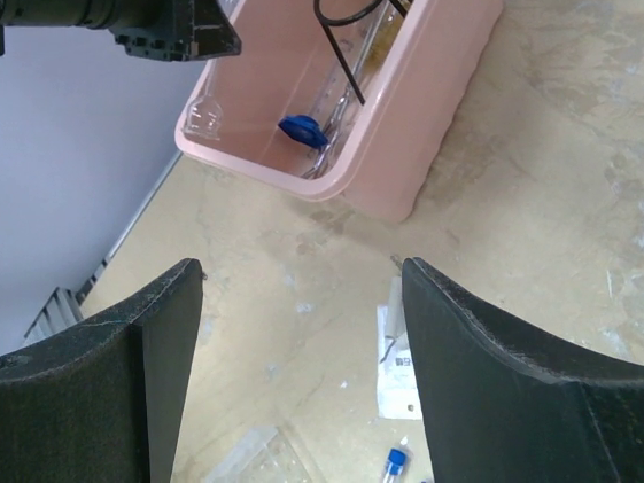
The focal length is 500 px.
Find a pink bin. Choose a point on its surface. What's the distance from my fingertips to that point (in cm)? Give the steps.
Where the fingertips would meet: pixel (301, 266), depth ~ 15.0 cm
Pink bin: pixel (271, 78), depth ~ 52.0 cm
Ahead = object depth - fingertip depth = 52.0 - 15.0 = 37.0 cm
Right of the fingertips ~ -3.5 cm
Down from the fingertips ~ -15.9 cm
Total distance = sqrt(ahead**2 + right**2 + down**2) = sqrt(37.0**2 + (-3.5)**2 + (-15.9)**2) = 40.4 cm
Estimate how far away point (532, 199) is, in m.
0.40
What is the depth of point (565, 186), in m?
0.39
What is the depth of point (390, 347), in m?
0.43
